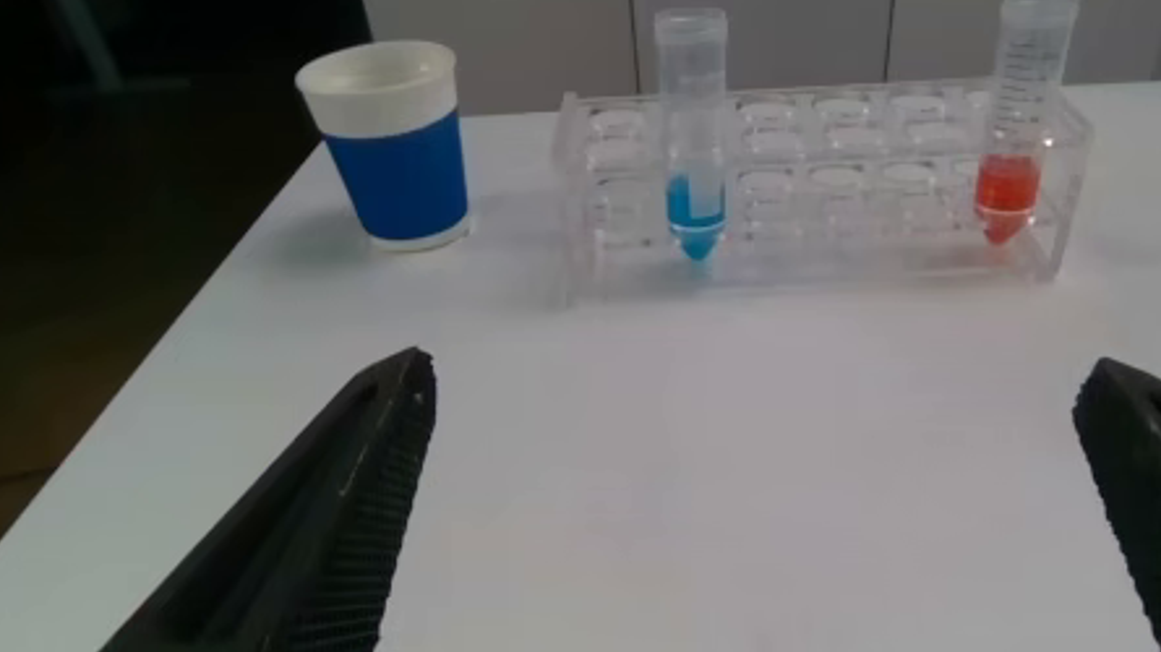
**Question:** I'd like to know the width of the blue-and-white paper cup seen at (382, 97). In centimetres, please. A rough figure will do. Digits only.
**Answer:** 6

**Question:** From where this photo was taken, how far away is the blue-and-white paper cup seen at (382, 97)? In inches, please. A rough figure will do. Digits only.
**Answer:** 16

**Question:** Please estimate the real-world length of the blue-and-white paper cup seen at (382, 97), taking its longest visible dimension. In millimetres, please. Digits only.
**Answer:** 106

